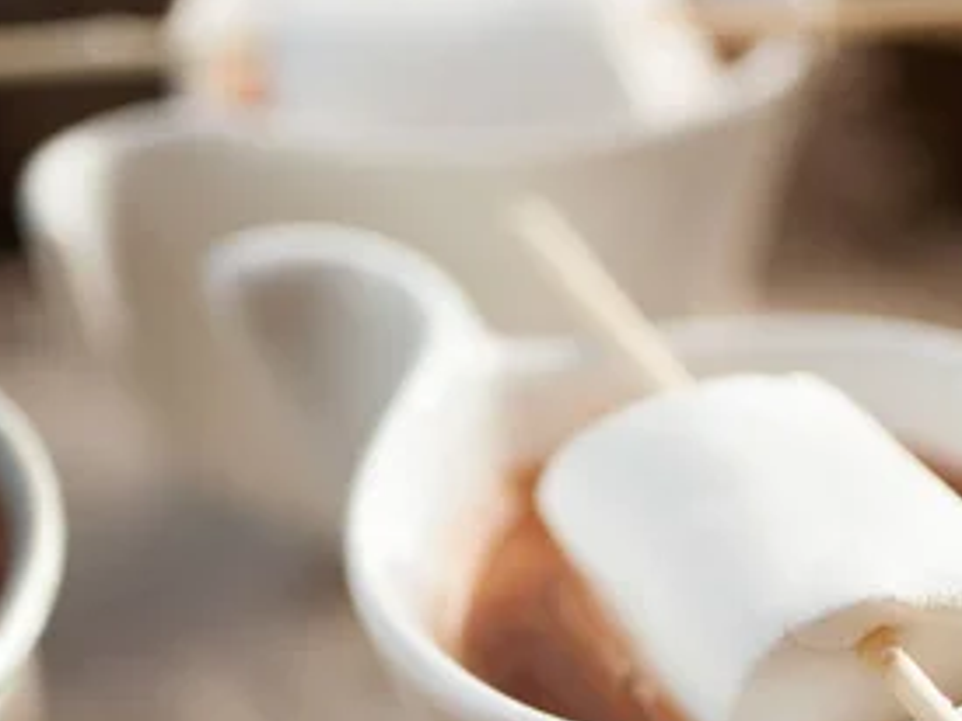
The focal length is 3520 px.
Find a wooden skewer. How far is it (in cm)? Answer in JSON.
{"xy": [711, 22], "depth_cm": 39.1}
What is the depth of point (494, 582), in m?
0.322
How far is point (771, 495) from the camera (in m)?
0.300
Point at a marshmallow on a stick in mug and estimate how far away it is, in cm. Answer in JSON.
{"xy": [460, 22], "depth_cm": 37.8}
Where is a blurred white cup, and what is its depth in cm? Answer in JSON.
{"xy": [421, 176], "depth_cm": 36.3}
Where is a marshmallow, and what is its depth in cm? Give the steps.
Location: (456, 33)
Edge pixels: (176, 19), (715, 61)
Size in the image = sqrt((715 - 176)^2 + (61 - 19)^2) = 541 px
Actual size: about 5.8 cm
Depth = focal length * actual size / size in the image = 3520 * 5.8 / 541 = 37.7 cm
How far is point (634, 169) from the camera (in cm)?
36.7
